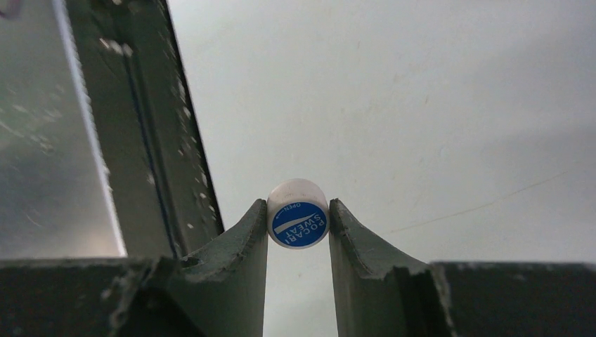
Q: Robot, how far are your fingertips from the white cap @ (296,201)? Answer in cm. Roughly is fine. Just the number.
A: 2
